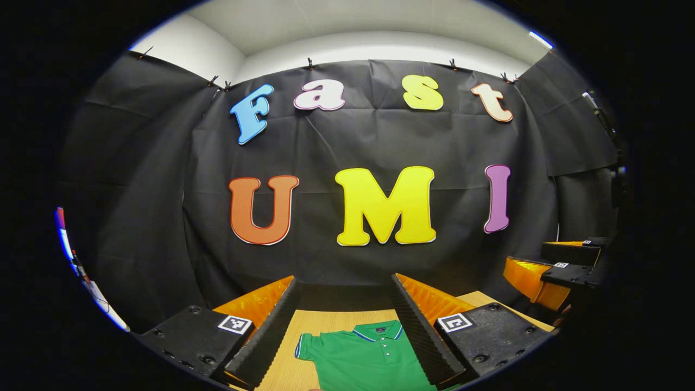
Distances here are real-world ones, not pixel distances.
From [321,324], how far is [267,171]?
65.3 cm

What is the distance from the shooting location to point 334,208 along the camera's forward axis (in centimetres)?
58.1

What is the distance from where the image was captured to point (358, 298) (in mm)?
535

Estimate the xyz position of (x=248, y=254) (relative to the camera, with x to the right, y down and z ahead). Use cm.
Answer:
(-36.6, 24.8, 55.0)

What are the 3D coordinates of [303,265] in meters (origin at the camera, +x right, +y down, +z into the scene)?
(-0.145, 0.271, 0.547)

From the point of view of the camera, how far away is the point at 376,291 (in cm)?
53.8

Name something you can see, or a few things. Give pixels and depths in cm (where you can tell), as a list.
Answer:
- pale wooden counter (304,326): 41.1 cm
- green shirt (364,358)

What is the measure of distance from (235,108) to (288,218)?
2.101 ft

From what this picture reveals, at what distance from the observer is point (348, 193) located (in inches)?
22.52

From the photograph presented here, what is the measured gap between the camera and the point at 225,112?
23.15 inches

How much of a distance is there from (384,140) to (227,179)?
0.645 m

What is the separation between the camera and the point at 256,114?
605 mm

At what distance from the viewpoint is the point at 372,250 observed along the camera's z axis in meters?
0.552

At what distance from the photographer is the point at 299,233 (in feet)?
1.850

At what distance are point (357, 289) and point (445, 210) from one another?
46.0 centimetres
